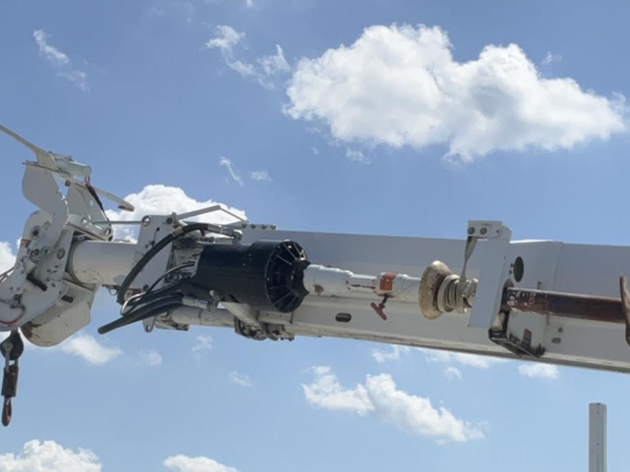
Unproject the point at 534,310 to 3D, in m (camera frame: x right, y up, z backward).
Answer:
(1.01, -0.34, -5.70)

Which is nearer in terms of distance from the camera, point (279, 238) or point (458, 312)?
point (458, 312)

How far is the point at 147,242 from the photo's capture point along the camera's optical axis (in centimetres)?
773

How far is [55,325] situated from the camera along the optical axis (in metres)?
8.12

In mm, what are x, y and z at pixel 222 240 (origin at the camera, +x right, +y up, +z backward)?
(-554, -31, -7441)

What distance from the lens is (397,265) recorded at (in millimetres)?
6684

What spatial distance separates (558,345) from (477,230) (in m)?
0.68

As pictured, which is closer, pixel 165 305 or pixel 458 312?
pixel 458 312

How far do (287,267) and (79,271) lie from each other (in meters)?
1.73

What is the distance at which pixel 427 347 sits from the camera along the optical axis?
22.0ft

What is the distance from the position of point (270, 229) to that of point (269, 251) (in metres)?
0.45

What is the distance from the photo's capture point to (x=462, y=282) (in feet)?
19.8

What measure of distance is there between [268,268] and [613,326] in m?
2.08

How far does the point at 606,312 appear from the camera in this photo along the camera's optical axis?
542 centimetres

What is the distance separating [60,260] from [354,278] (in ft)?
7.56

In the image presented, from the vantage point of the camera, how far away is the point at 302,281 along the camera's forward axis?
6.92 m

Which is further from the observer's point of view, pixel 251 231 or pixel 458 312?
pixel 251 231

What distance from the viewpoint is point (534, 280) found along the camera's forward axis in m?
5.90

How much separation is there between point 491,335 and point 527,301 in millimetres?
254

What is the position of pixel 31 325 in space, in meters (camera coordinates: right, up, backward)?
(-1.85, -0.59, -8.12)

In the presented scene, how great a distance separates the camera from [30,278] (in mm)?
8071
